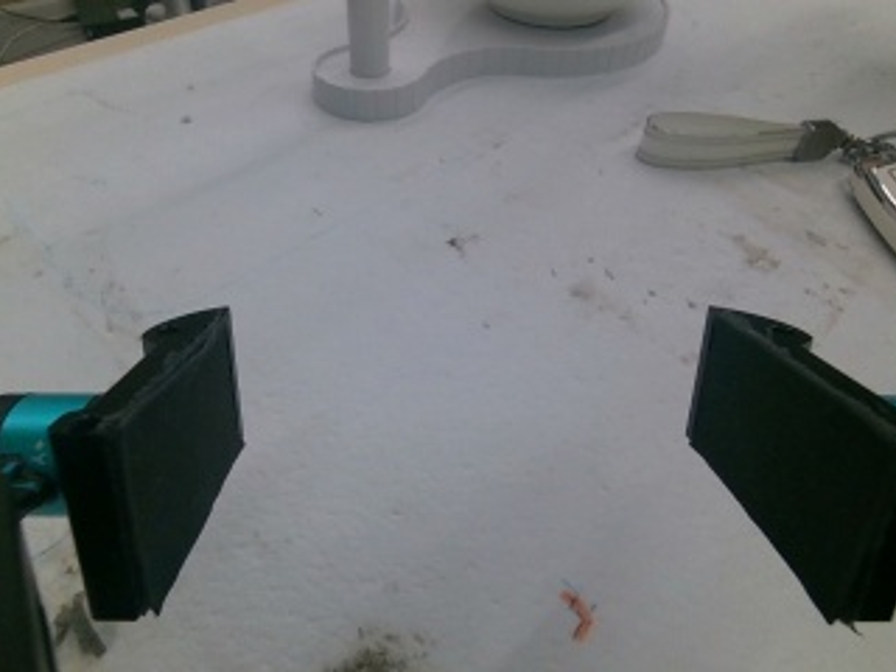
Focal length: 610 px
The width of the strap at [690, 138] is 0.022 meters.
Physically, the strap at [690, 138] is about 0.075 meters in length.
